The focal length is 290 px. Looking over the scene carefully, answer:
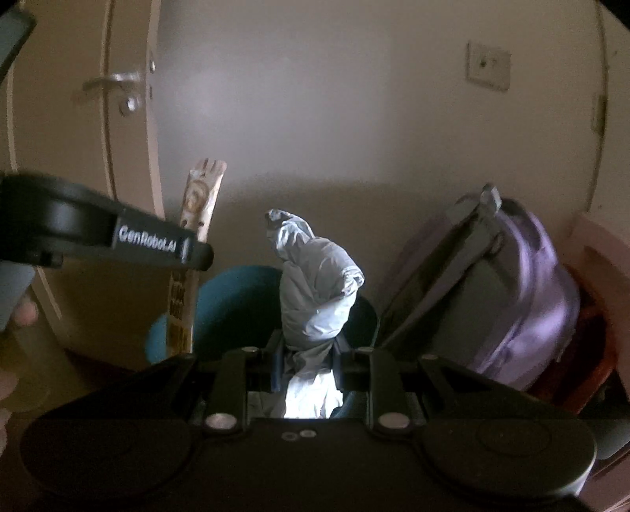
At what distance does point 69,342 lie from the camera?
3.100 feet

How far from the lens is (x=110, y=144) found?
543mm

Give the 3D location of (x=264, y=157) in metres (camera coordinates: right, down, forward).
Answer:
(-0.093, -0.228, 0.588)

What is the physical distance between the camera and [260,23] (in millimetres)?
439

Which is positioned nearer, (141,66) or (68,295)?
(141,66)

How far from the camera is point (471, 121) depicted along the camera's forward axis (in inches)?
16.94

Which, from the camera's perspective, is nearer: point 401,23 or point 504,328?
point 504,328

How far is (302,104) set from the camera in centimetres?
51.1

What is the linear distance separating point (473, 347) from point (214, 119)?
641mm

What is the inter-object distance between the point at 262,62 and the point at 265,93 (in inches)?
2.80

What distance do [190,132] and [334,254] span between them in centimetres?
63.0

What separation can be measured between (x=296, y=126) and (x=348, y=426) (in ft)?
1.881

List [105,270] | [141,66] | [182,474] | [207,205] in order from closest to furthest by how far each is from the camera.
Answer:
1. [182,474]
2. [207,205]
3. [141,66]
4. [105,270]

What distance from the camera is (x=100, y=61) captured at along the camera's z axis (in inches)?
16.94

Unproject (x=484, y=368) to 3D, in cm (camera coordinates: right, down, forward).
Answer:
(20.7, 12.0, 28.7)

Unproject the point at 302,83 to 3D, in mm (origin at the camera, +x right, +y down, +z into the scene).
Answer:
(-11, -351, 491)

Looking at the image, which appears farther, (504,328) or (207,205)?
(504,328)

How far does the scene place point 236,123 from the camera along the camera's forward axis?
56.5 cm

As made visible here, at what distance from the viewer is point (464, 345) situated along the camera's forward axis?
0.307 metres

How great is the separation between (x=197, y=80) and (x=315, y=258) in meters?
0.627

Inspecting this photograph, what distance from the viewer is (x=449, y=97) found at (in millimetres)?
423

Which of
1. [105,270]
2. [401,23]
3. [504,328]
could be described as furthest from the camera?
[105,270]

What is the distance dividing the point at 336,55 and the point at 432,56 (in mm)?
178
